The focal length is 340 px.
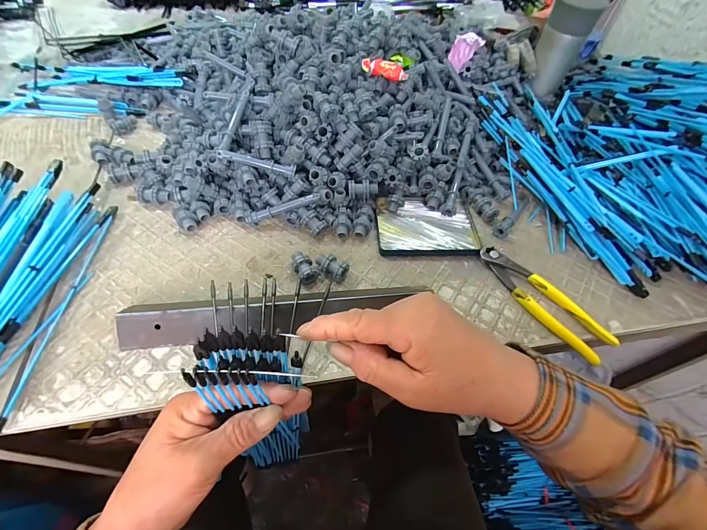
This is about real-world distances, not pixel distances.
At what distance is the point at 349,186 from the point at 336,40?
0.22m

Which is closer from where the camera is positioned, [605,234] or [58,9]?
[605,234]

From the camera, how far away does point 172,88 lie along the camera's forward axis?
0.57m

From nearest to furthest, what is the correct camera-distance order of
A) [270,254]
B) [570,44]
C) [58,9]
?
[270,254] → [570,44] → [58,9]

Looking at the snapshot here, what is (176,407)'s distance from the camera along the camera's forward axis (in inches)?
8.88

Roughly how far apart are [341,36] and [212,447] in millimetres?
517

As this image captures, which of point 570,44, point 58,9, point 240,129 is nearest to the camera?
point 240,129

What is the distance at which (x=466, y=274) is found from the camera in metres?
0.41

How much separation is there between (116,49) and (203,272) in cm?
54.4

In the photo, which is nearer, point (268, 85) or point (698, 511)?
point (698, 511)

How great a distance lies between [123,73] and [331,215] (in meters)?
0.44

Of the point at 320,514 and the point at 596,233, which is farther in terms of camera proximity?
the point at 320,514

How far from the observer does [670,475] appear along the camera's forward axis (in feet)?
0.66

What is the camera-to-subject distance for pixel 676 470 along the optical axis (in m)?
0.20

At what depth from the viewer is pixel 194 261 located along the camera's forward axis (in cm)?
40.1

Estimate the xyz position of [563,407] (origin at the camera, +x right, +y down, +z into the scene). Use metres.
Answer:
(0.124, 0.084, 0.201)

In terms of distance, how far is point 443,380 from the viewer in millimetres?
192

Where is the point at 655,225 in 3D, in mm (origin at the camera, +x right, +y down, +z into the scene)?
(373, -49, 422)

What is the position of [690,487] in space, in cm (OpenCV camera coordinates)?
(19.6, 12.9, 19.9)

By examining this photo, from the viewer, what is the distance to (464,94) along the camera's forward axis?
542 mm

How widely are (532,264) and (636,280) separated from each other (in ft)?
0.36

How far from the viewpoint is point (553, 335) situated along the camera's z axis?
1.213 ft

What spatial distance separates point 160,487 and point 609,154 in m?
0.62
